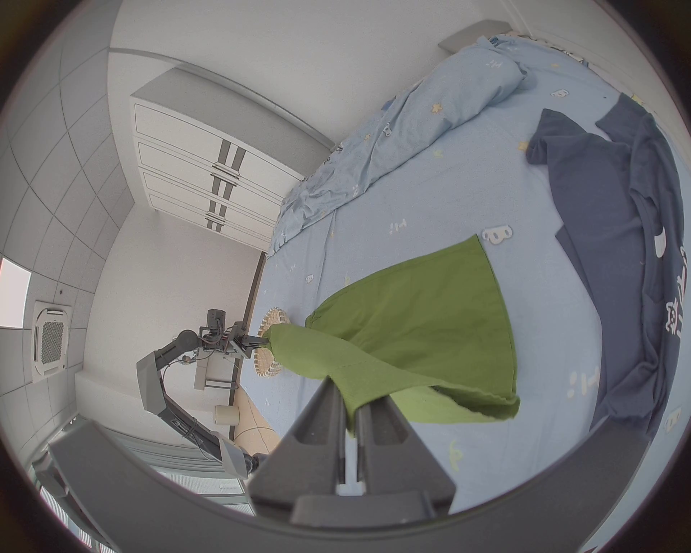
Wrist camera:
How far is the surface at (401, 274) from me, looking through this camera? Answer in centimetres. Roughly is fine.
The depth is 39 cm.

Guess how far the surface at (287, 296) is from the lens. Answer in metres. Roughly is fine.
Maybe 0.84 m.

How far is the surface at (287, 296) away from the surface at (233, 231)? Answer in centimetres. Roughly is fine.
Straight line: 182 cm.

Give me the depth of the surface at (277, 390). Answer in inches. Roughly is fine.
Its depth is about 25 in.

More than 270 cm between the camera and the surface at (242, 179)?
no

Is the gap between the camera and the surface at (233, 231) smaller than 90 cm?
no

